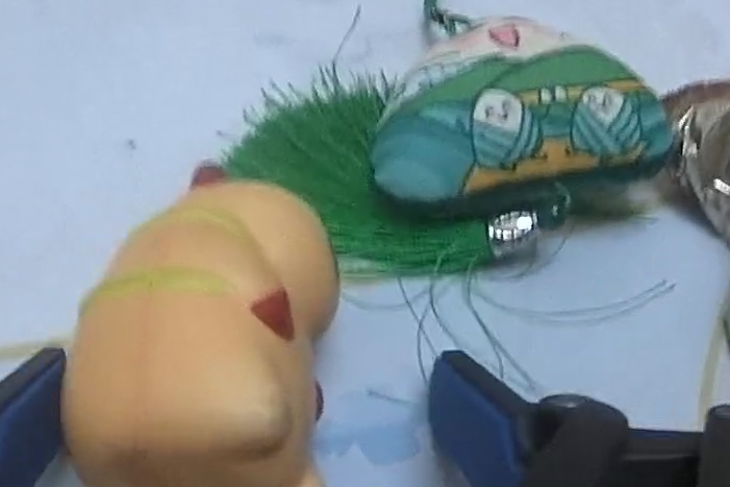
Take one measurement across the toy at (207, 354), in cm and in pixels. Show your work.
Real size ≈ 4.2 cm
Edge pixels: (70, 347), (312, 361)
Apparent size = sqrt((312 - 70)^2 + (361 - 347)^2) = 242 px
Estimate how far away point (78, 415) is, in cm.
12.2
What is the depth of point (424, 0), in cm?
28.5
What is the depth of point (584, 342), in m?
0.18
